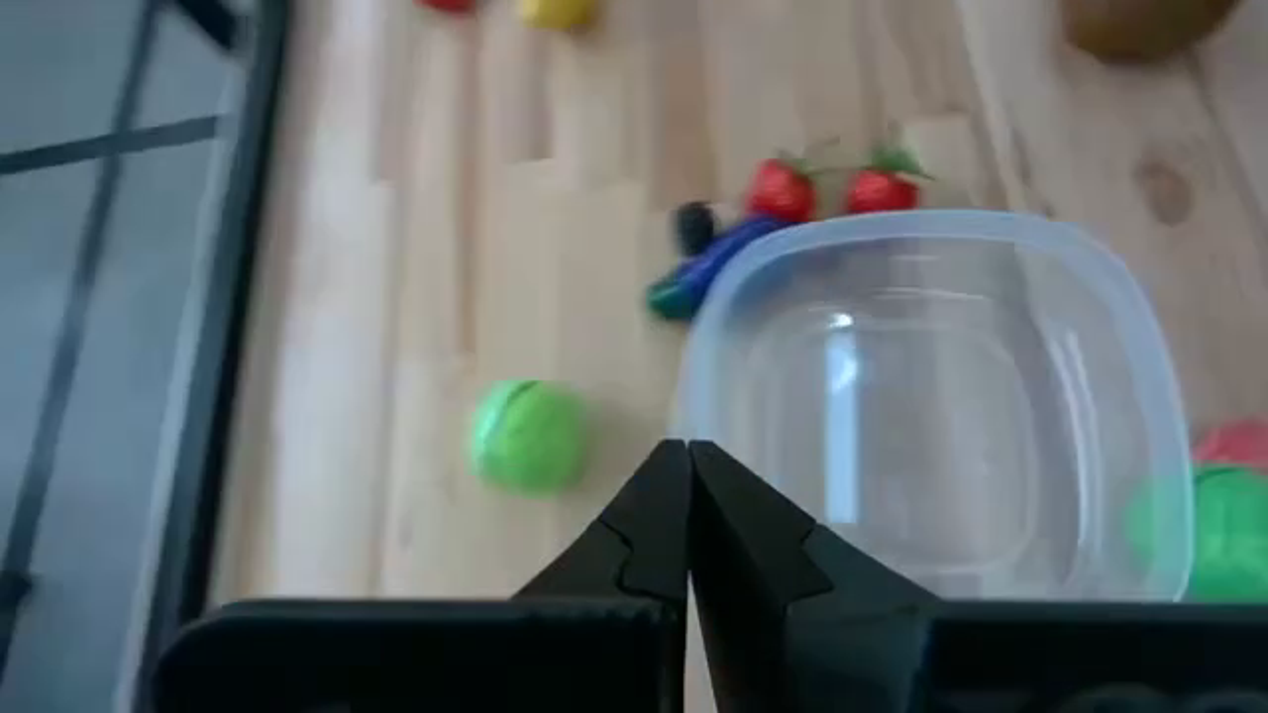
1. What's the minimum gripper opening that fits around the strawberry near (781, 189) (inches)? Leave out the unit.
1.2
